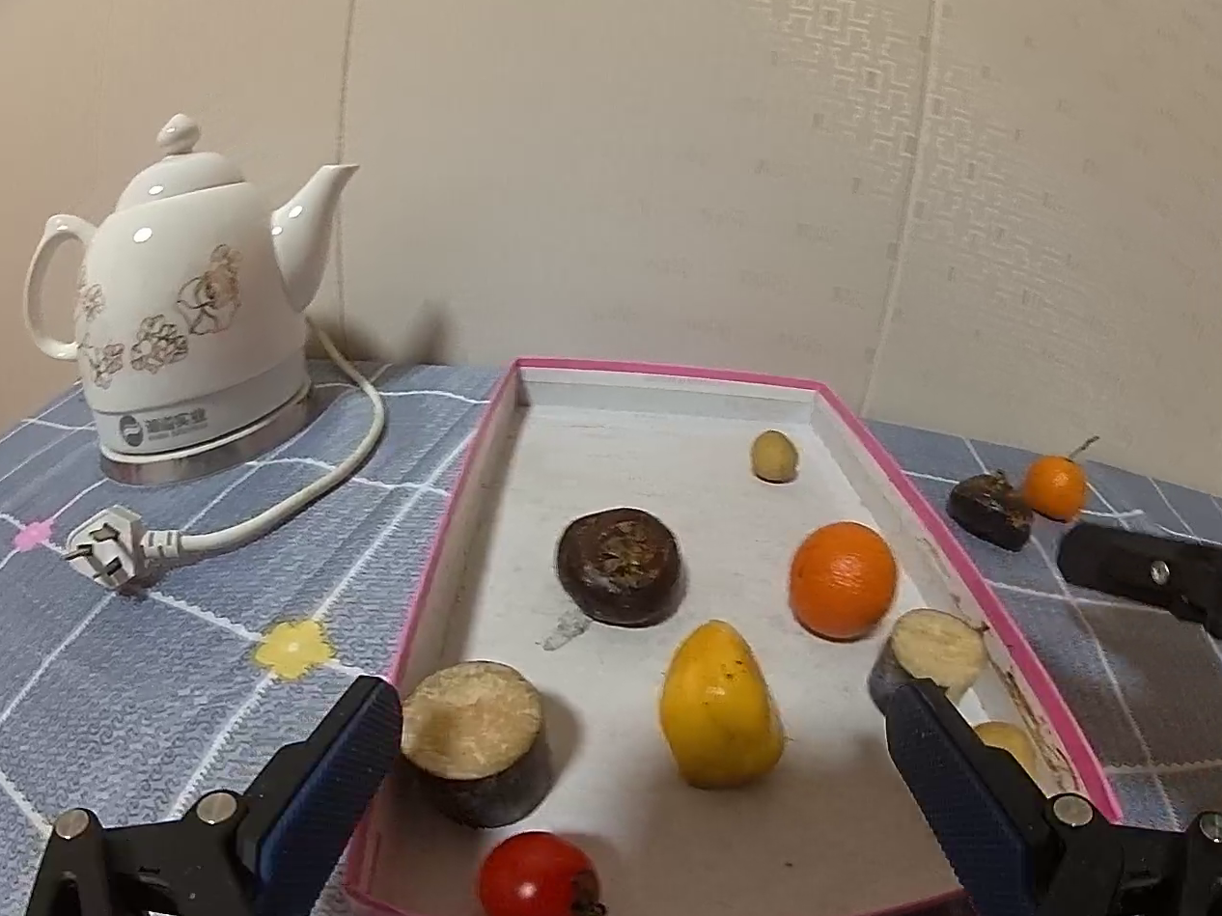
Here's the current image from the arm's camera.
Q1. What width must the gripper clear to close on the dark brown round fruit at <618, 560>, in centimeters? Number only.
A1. 4

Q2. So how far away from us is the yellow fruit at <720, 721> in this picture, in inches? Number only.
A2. 5

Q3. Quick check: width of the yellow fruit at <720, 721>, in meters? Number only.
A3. 0.03

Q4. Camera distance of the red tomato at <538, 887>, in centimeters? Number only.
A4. 10

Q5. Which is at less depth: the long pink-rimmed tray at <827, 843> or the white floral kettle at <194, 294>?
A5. long pink-rimmed tray

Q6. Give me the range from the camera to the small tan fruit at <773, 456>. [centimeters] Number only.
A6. 28

